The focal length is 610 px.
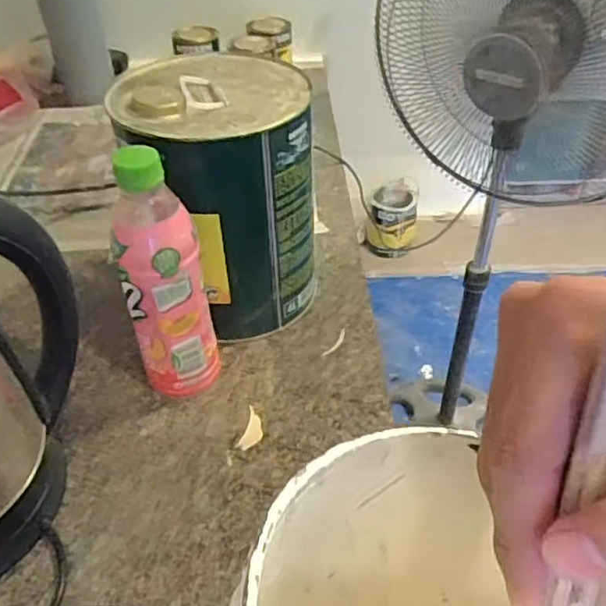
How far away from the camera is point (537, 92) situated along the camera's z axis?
782mm

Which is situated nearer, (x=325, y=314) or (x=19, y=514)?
(x=19, y=514)

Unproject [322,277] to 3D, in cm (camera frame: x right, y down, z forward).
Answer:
(2.1, -2.7, 64.4)

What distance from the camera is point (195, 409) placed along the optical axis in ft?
1.689

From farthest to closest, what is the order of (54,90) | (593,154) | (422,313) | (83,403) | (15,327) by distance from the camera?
1. (593,154)
2. (422,313)
3. (54,90)
4. (15,327)
5. (83,403)

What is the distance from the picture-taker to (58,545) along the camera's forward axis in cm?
42.5

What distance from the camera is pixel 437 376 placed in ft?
5.885

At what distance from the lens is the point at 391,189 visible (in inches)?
83.77

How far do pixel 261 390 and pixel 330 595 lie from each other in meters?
0.260

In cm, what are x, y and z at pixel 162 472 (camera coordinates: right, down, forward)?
(-10.8, 13.0, 46.8)

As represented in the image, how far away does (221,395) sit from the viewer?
1.719ft

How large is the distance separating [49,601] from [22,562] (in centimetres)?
3.7

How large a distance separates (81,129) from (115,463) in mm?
546

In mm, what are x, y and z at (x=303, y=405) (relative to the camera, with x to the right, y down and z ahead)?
(1, 87, 512)

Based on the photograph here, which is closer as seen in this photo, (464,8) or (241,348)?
(241,348)

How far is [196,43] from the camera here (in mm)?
970

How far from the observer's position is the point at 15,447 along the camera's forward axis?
1.412ft

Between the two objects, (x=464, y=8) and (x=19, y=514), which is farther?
(x=464, y=8)

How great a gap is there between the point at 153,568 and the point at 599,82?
84.74 inches

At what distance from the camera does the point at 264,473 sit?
46.7 centimetres

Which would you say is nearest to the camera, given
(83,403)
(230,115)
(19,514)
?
(19,514)

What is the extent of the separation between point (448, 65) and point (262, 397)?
2.169 ft

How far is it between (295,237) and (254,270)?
4.5cm
